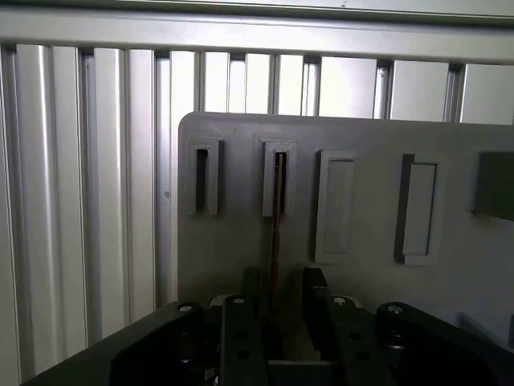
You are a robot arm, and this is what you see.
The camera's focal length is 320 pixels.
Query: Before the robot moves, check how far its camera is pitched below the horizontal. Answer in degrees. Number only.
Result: 83
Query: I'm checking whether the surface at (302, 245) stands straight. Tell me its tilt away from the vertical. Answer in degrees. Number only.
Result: 89
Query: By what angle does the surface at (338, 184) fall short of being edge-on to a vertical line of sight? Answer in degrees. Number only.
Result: 88
